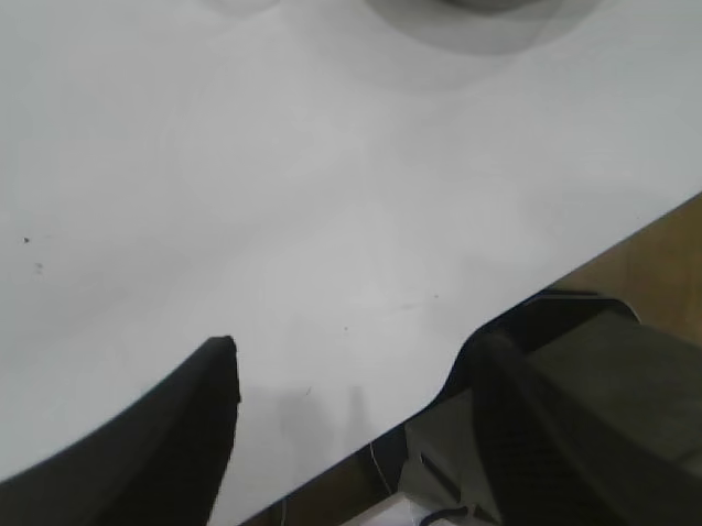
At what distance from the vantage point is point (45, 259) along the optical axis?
36.1 centimetres

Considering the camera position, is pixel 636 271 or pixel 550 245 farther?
pixel 636 271

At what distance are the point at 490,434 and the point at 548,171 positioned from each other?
0.302 metres

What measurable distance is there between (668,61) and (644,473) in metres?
0.402

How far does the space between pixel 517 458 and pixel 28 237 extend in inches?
13.97

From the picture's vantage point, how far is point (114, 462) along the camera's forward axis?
2.96 inches

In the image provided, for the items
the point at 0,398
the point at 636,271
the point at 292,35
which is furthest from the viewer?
the point at 636,271

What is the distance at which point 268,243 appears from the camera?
366mm

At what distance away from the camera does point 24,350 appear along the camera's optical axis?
350 millimetres

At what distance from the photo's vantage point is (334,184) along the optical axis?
0.374 m

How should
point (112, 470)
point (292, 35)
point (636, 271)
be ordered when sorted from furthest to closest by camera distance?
point (636, 271) → point (292, 35) → point (112, 470)

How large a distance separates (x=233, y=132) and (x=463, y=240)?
0.168 metres

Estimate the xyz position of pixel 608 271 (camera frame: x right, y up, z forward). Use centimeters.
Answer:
(45.7, -1.4, 100.9)

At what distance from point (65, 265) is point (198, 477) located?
1.000ft

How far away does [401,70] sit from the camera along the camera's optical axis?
389 mm

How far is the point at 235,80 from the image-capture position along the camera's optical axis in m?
0.384

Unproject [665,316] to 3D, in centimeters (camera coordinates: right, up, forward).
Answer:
(55.7, -9.5, 101.2)

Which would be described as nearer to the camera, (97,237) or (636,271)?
(97,237)

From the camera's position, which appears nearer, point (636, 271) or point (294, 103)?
point (294, 103)

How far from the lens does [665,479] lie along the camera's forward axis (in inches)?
2.85

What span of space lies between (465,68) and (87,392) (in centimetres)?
32.1

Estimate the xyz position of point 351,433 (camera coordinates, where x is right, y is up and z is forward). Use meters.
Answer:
(0.000, -0.102, 0.343)

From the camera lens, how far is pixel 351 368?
1.154ft
